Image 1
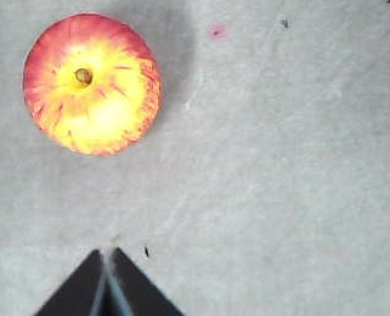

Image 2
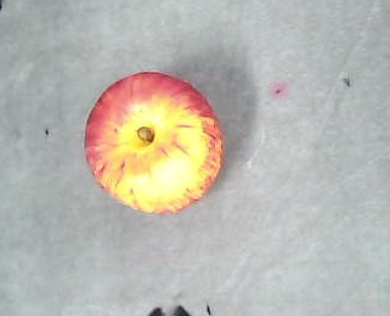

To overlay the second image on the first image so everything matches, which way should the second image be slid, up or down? Up
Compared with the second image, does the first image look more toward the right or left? Right
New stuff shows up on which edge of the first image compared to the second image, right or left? Right
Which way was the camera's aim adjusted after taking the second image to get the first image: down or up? Down
